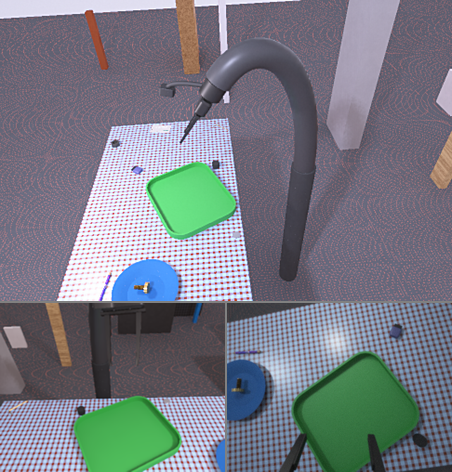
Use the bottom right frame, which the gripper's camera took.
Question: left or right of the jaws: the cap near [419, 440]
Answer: right

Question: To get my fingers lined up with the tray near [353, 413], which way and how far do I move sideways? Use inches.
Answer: right: 0.8

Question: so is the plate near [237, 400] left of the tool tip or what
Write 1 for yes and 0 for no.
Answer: 1

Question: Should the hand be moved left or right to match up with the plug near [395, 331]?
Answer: right

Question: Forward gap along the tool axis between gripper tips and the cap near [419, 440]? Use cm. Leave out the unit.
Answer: 15.3

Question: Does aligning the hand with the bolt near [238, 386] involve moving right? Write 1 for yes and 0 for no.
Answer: 0

